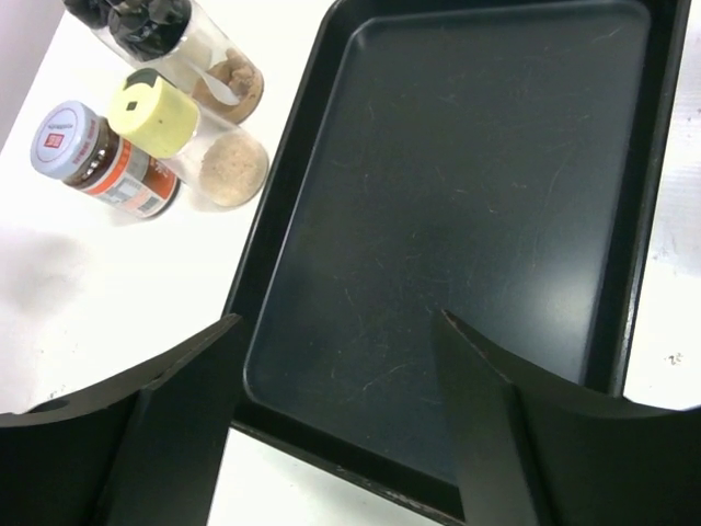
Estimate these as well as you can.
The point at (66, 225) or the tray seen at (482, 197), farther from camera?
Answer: That's the point at (66, 225).
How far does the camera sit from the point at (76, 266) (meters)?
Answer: It's about 0.422 meters away.
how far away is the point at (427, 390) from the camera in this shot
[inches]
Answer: Roughly 10.0 inches.
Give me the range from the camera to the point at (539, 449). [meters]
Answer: That's 0.065 meters.
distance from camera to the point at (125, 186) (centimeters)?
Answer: Approximately 34.6 centimeters.
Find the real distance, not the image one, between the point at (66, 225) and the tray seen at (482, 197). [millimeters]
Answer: 421 millimeters or so.
